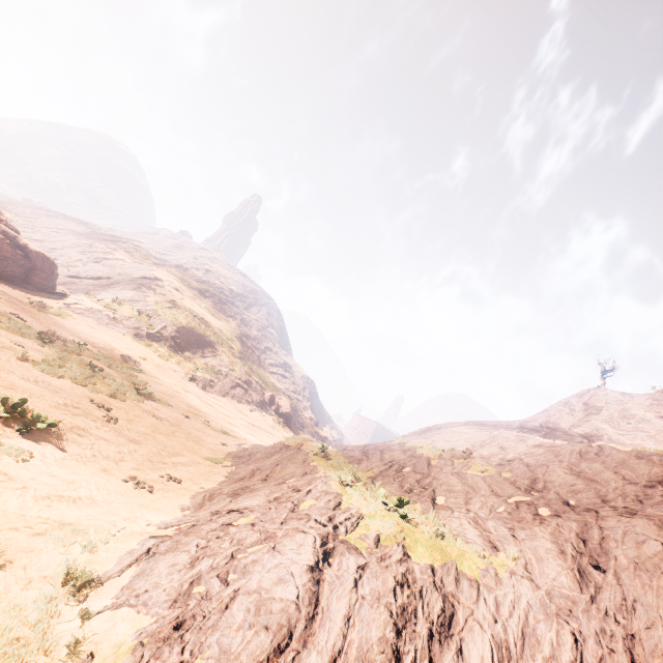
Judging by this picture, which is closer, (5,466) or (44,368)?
(5,466)

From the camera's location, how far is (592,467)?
10.6 m

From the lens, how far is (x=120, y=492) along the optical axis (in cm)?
731

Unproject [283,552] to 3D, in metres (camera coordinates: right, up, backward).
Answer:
(-0.76, -3.49, -5.23)

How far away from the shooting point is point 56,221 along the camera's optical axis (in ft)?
198

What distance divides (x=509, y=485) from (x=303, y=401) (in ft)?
181

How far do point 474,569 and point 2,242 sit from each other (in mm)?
33204

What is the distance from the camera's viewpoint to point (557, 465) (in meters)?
11.3

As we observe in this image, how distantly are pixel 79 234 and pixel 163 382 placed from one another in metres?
49.9

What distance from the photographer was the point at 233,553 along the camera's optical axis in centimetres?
517

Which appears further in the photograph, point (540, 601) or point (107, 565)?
point (540, 601)

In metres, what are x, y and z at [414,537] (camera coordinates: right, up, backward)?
(1.55, -3.81, -6.14)

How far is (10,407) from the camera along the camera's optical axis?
719cm

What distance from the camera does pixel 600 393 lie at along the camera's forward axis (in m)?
33.4

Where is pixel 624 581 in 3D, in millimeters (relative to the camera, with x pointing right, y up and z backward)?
(5659, -4838, -6410)

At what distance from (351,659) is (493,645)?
8.20 feet

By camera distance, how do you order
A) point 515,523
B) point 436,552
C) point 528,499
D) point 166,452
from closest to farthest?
1. point 436,552
2. point 515,523
3. point 528,499
4. point 166,452

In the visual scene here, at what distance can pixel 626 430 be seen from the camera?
27.5 metres

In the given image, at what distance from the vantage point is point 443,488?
1006 cm

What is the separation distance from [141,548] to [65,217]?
8297cm

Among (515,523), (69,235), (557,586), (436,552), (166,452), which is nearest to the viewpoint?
(436,552)

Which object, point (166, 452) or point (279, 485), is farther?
point (166, 452)

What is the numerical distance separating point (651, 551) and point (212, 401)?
1096 inches
